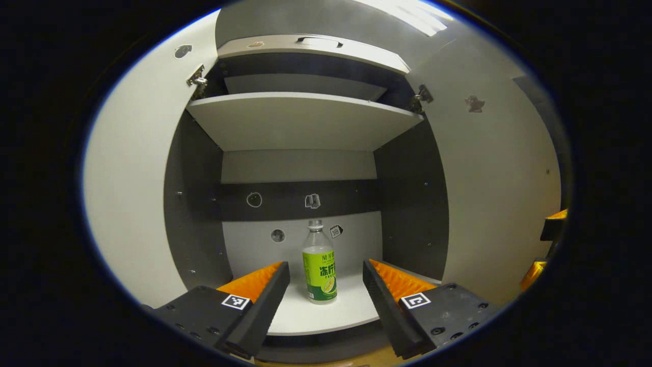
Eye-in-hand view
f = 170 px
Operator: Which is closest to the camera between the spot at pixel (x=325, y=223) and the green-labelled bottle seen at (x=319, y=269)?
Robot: The green-labelled bottle seen at (x=319, y=269)
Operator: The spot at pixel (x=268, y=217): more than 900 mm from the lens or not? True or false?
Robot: False
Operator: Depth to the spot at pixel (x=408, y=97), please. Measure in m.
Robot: Around 0.324 m
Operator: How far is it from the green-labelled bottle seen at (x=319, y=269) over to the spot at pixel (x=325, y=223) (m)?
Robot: Around 0.203 m
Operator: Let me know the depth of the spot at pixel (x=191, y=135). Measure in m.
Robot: Around 0.221 m
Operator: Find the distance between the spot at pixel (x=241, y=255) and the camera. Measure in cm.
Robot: Around 39.0 cm
